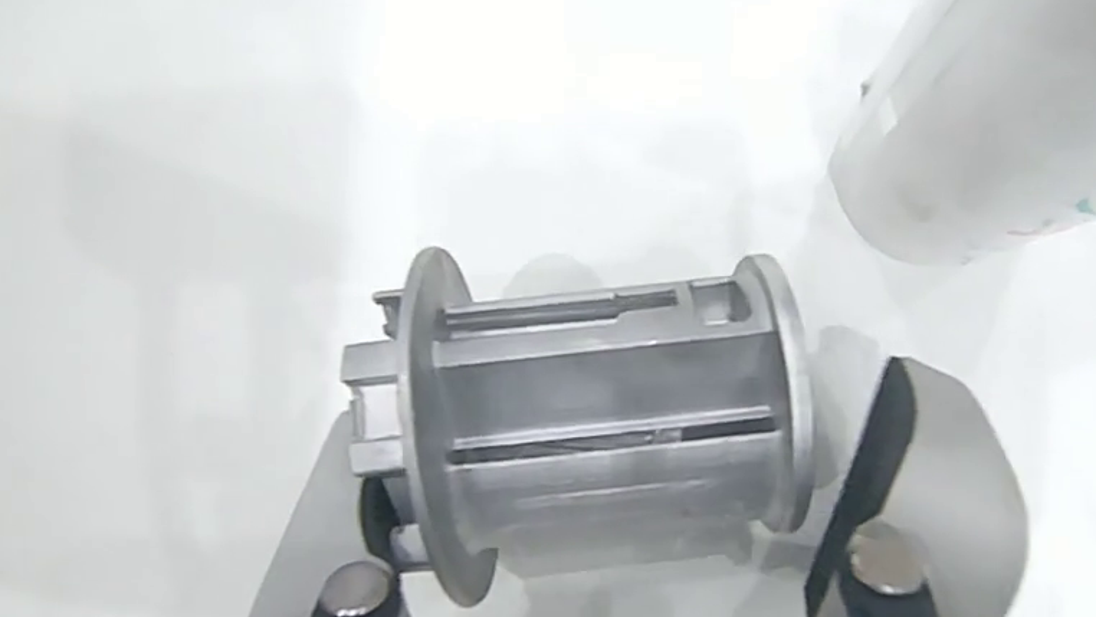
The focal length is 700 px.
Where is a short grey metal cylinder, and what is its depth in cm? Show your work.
Location: (570, 424)
Opposite edges: (357, 435), (809, 389)
Apparent span = √((809 − 357)² + (435 − 389)²) = 454 px
Physical span ≈ 6.5 cm
Distance = focal length × physical span ÷ apparent span = 700 × 6.5 ÷ 454 = 10.0 cm
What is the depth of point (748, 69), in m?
0.130
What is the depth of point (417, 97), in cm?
13.7
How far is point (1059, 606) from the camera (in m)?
0.132
